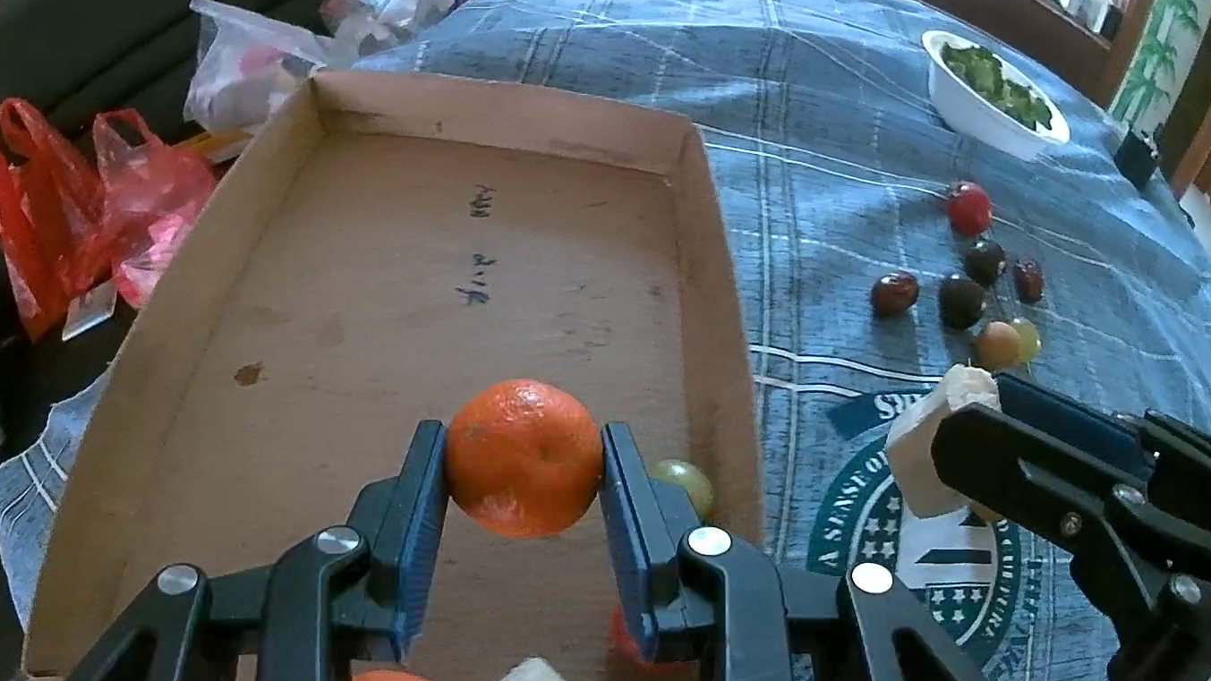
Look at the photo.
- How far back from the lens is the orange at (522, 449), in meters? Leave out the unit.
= 0.102
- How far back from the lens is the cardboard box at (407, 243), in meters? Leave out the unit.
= 0.238
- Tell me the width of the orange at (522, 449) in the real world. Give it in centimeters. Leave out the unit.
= 3.1
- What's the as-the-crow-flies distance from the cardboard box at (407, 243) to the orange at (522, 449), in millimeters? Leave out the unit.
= 154
